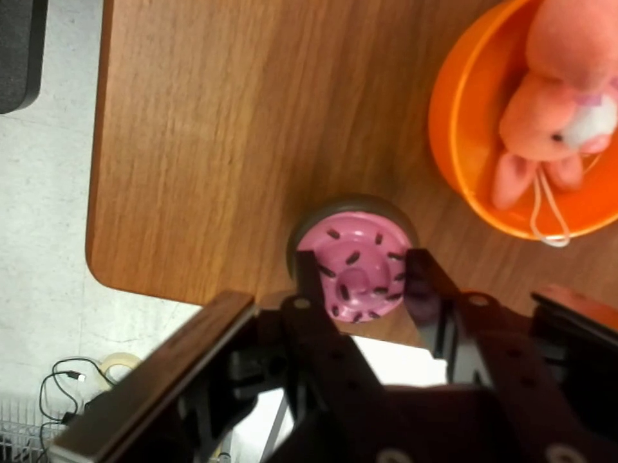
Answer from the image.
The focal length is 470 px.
- dist the salmon-pink plush animal seen at (541,122) to the surface at (14,188) (cm): 102
- Euclidean the surface at (179,217)–the surface at (84,316) (cm): 97
- closer to viewer the salmon-pink plush animal seen at (541,122) vs the surface at (84,316): salmon-pink plush animal seen at (541,122)
- the surface at (14,188) vs the surface at (120,31) closest: surface at (120,31)
- the surface at (179,217) observed depth (cm): 20
- point-to-point distance the surface at (207,58)–the surface at (120,31) (cm): 3
- the surface at (367,208) to the surface at (52,315) straight line (cm): 107
